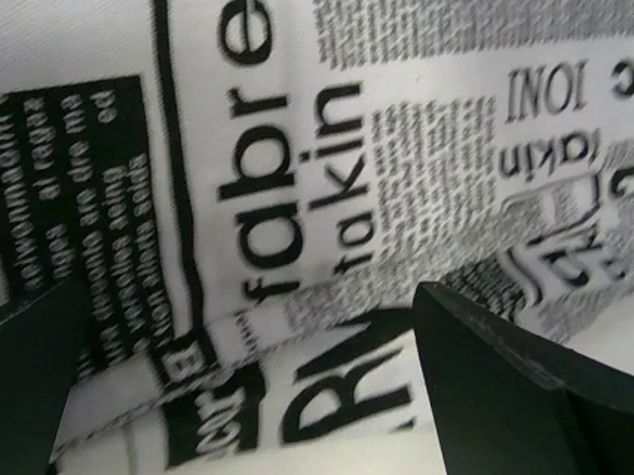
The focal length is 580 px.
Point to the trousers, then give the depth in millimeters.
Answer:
[248, 83], 151 millimeters

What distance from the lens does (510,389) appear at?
0.311 feet

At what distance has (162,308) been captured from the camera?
0.16 metres

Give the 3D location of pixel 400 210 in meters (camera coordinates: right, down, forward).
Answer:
(0.027, -0.009, 0.194)

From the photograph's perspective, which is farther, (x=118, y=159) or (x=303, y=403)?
(x=303, y=403)

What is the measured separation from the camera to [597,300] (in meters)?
0.27

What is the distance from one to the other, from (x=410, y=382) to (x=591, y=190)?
0.369 ft

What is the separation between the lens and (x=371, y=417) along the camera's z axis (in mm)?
225

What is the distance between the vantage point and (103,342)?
0.497 ft

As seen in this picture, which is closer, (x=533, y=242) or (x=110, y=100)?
(x=110, y=100)

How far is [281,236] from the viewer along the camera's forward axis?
16.9 centimetres

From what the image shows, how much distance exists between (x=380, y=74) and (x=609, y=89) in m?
0.12

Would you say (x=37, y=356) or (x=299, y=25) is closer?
(x=37, y=356)

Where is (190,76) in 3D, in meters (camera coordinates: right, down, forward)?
(-0.032, -0.040, 0.142)

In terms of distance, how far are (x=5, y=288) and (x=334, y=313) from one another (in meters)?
0.10

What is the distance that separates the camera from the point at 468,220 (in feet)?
0.70

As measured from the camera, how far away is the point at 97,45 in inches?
5.05

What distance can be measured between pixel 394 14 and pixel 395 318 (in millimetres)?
102
